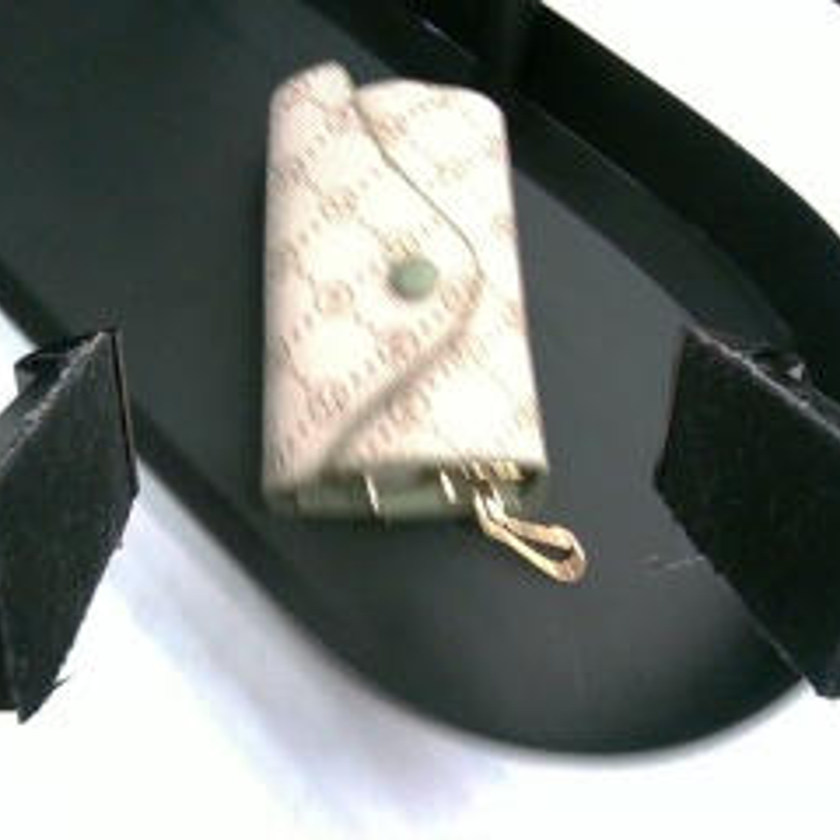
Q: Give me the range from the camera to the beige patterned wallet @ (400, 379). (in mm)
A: about 155 millimeters
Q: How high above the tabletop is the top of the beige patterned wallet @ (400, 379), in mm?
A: about 36 millimeters
